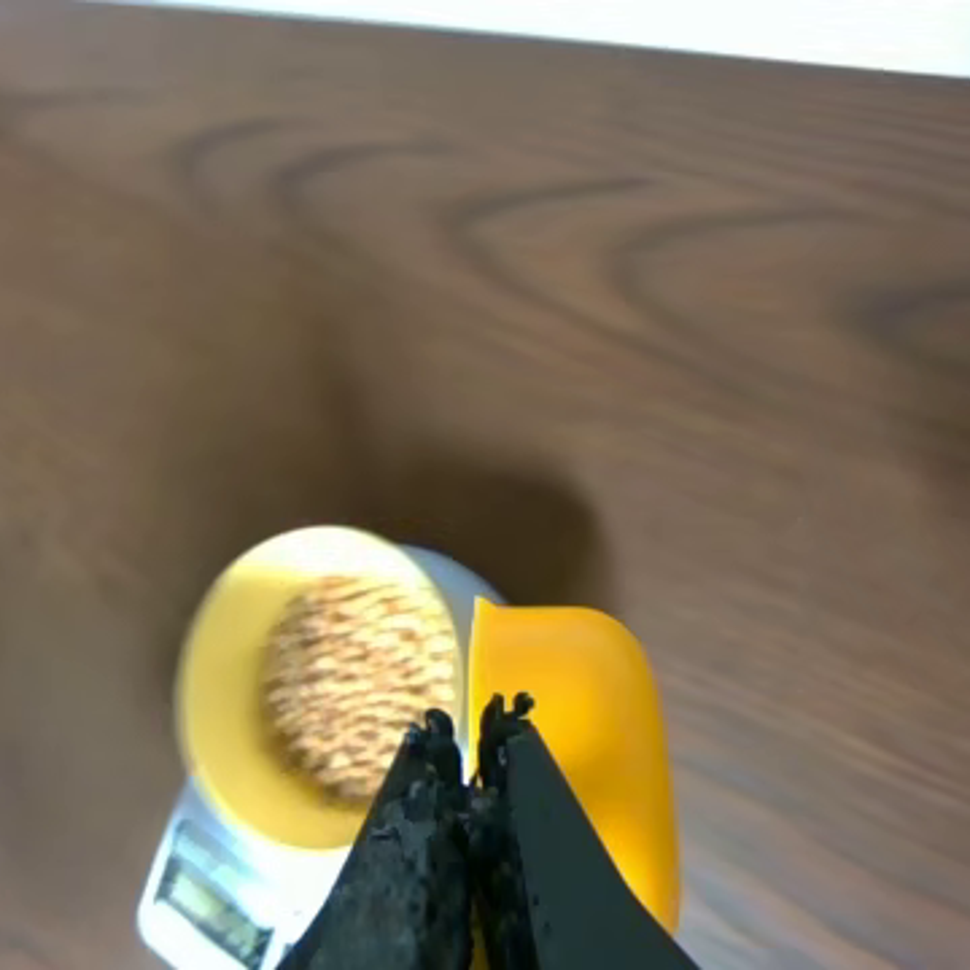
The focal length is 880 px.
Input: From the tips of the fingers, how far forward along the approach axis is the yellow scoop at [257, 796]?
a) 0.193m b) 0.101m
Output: a
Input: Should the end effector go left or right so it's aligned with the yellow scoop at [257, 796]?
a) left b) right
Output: a
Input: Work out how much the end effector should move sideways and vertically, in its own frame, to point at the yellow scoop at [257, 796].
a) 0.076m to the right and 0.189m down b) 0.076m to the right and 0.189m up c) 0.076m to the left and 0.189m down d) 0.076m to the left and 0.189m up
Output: c
